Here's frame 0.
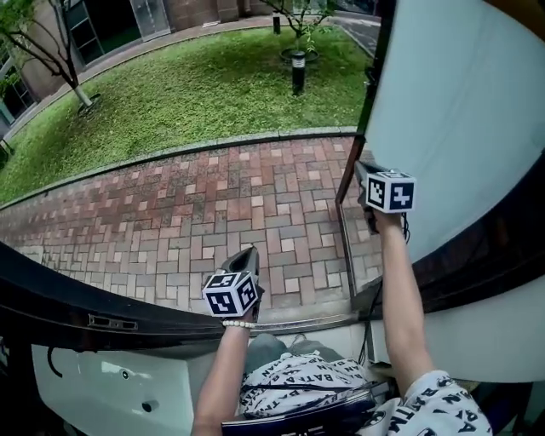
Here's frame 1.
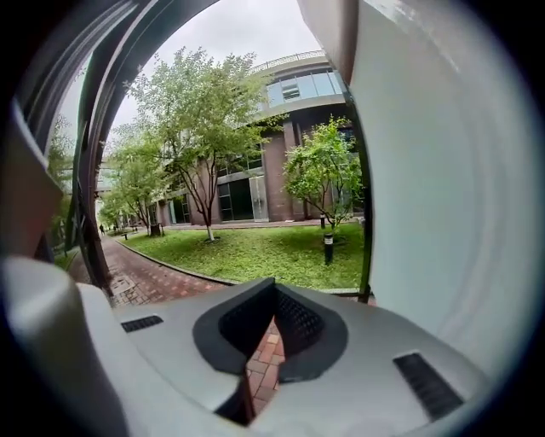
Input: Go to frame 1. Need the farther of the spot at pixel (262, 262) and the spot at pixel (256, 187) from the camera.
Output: The spot at pixel (256, 187).
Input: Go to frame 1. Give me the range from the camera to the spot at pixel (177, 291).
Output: 1.58 m.
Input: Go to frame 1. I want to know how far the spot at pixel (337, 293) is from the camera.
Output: 1.25 m.
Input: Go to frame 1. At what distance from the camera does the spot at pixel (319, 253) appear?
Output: 2.35 m.
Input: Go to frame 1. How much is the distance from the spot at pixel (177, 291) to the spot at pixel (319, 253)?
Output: 2.60 m.
